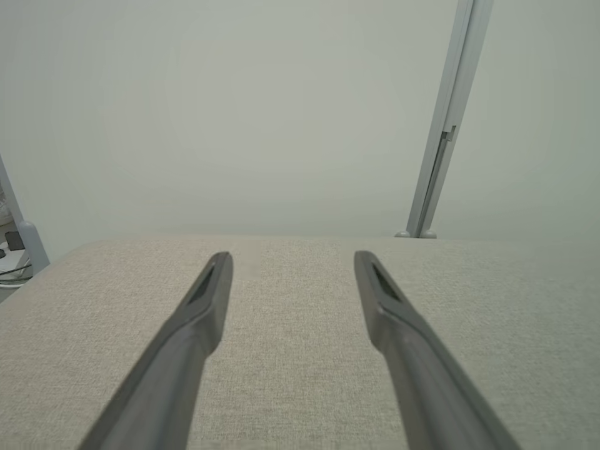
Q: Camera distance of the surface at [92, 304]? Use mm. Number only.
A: 313
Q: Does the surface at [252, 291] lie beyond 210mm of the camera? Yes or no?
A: Yes
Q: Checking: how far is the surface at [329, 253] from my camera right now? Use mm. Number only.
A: 424
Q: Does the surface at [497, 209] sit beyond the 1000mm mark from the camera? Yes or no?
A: No
